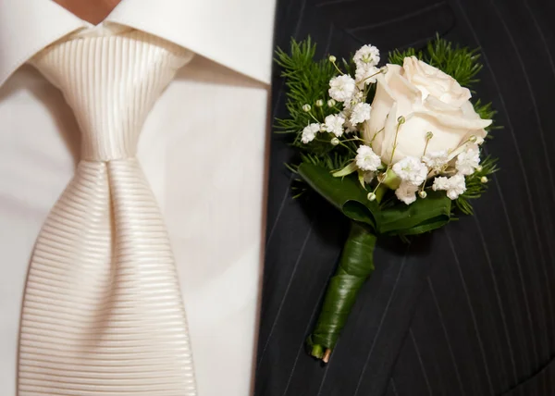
> How far away from the viewer does the tie knot seen at (112,86) sit?
About 0.291 meters.
> Give an estimate of the distance between the green leaf seen at (372,209) and the stem wrap ribbon seen at (343,289).
Just about 0.033 meters.
> Depth of the green leaf seen at (372,209) from the viewer?
Around 0.267 meters.
> Camera distance of the green fern sprig seen at (309,93)?
Roughly 0.290 meters from the viewpoint.
> Which is the more distant of the point at (176,153) and the boutonniere seen at (384,151)?
The more distant is the point at (176,153).
> Compute the depth of the stem wrap ribbon seen at (343,289) in camera coordinates.
Depth: 0.281 meters.
